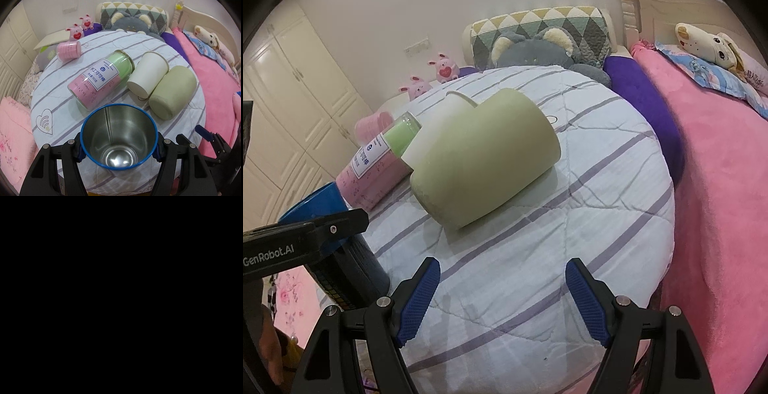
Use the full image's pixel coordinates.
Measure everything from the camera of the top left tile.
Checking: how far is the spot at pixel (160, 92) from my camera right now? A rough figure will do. I'd say 0.14 metres.
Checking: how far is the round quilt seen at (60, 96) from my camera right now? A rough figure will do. I'd say 0.20 metres.
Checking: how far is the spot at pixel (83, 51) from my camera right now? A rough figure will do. I'd say 0.27 metres.
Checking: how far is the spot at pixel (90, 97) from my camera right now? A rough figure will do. I'd say 0.15 metres.
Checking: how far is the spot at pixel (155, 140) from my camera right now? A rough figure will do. I'd say 0.08 metres.
